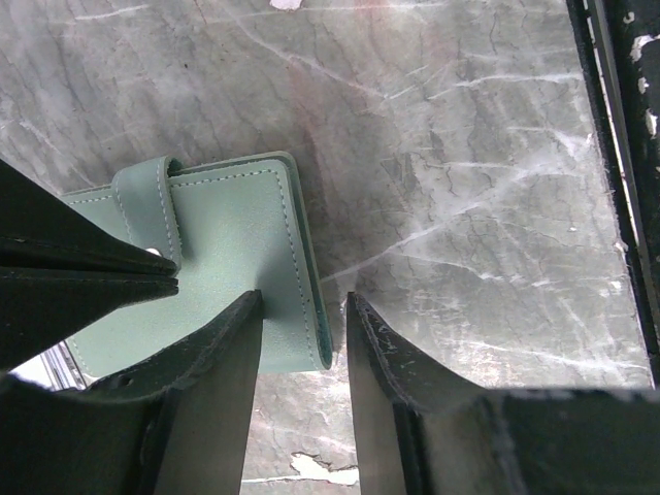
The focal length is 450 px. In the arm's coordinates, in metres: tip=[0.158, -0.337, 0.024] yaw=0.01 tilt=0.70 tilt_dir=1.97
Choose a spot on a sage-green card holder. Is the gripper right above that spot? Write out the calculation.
Sage-green card holder: at (216, 213)
Going straight down, the gripper lands at: (304, 302)
Offset right in the picture ≈ -0.030 m
Offset up in the picture ≈ 0.028 m
Picture right, in the arm's axes = (cos(yaw), sin(yaw)) = (cos(0.01), sin(0.01)) = (1.000, 0.010)
Picture up, in the arm's axes = (-sin(yaw), cos(yaw)) = (-0.010, 1.000)
Move = offset right · picture right + offset up · picture up = -0.030 · (1.000, 0.010) + 0.028 · (-0.010, 1.000) = (-0.030, 0.028) m
Goal = tip + move = (0.158, -0.337) + (-0.030, 0.028) = (0.128, -0.309) m
Length of the move = √((-0.030)² + 0.028²) = 0.041 m
Lined up (within 0.02 m)? 0.041 ≥ 0.02, so no
